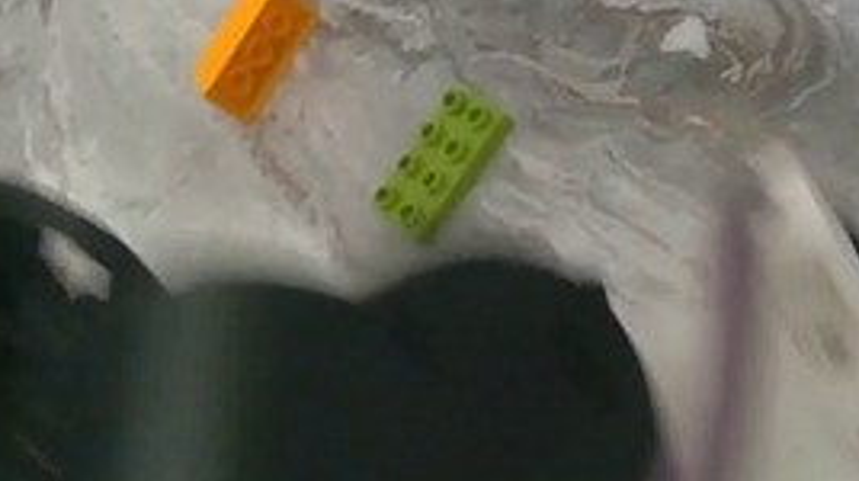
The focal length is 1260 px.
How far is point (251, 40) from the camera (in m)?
0.573
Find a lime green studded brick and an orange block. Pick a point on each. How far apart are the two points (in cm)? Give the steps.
Lime green studded brick: at (459, 139), depth: about 51.1 cm
Orange block: at (267, 27), depth: about 57.6 cm
Gap across the image: about 10.9 cm
Depth gap = 57.6 - 51.1 = 6.5 cm
Distance = sqrt(gap across the image^2 + depth gap^2) = sqrt(10.9^2 + 6.5^2) = 12.7 cm
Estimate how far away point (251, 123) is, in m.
0.589
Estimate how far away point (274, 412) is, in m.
0.135
